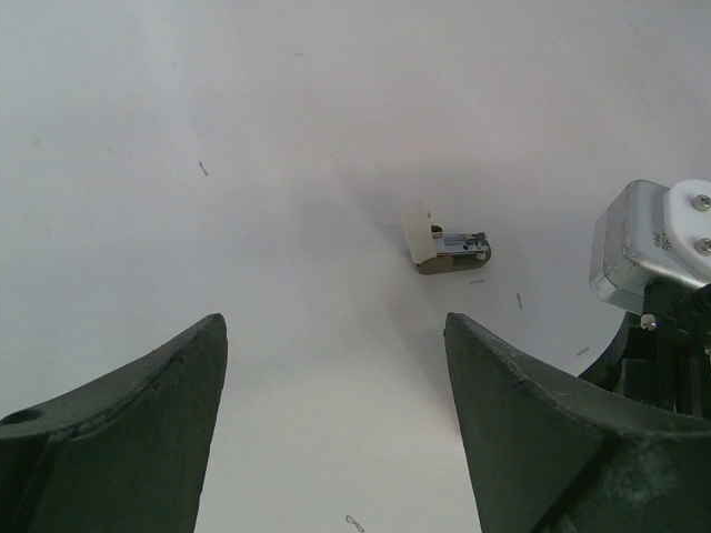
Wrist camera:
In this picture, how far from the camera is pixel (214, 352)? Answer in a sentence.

Relative to the camera, pixel (214, 352) sits at a depth of 13.2 cm.

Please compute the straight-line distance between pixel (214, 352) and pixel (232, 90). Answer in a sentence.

A string stretched from pixel (214, 352) to pixel (232, 90) would measure 30.7 cm.

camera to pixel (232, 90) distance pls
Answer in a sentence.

From where the picture was taken, pixel (232, 90) is about 38.3 cm away.

